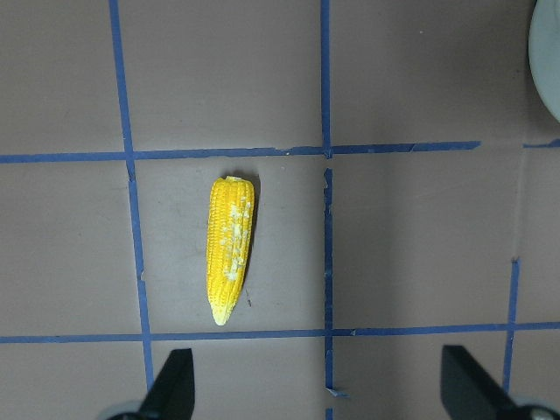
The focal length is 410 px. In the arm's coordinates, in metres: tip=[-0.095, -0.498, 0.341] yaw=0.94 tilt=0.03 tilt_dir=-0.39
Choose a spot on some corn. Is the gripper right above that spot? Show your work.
Corn: at (232, 196)
Going straight down, the gripper lands at: (292, 217)
Gap right in the image ≈ -0.068 m
Gap up in the image ≈ 0.033 m
Image right, in the arm's axes = (cos(yaw), sin(yaw)) = (cos(0.94), sin(0.94)) = (0.590, 0.808)
Image up, in the arm's axes = (-sin(yaw), cos(yaw)) = (-0.808, 0.590)
Move = gap right · image right + gap up · image up = -0.068 · (0.590, 0.808) + 0.033 · (-0.808, 0.590) = (-0.067, -0.035) m
Goal = tip + move = (-0.095, -0.498) + (-0.067, -0.035) = (-0.162, -0.533) m
Length of the move = √((-0.067)² + (-0.035)²) = 0.076 m
Lined up (within 0.02 m)? 0.076 ≥ 0.02, so no
